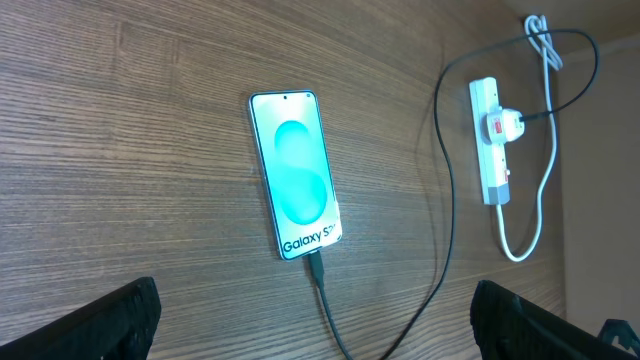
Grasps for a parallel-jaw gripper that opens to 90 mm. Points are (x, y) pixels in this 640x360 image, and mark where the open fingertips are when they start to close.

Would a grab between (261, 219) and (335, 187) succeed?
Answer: Yes

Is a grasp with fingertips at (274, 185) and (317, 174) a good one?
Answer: No

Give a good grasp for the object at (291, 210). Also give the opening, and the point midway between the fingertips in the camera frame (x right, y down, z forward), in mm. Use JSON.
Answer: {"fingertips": [[253, 184], [333, 166]], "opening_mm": 90, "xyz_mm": [-22, -6, 296]}

